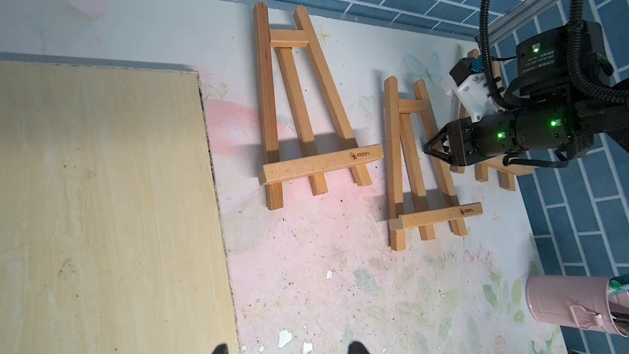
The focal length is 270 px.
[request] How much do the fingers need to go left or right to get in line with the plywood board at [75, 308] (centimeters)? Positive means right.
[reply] -20.5
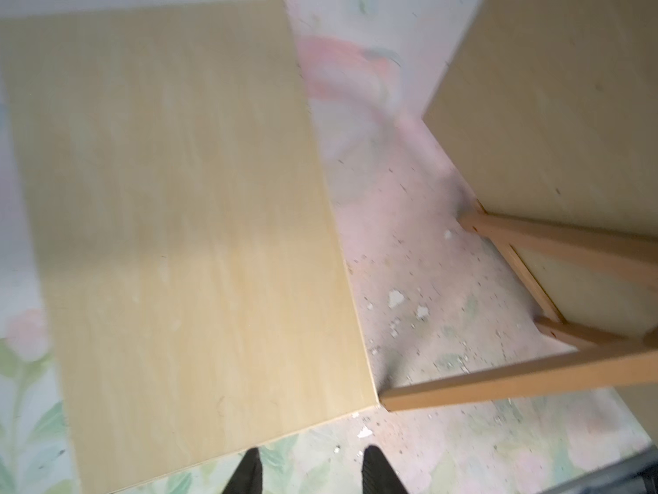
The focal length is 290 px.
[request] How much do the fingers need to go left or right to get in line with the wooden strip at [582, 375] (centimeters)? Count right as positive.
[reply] 16.5
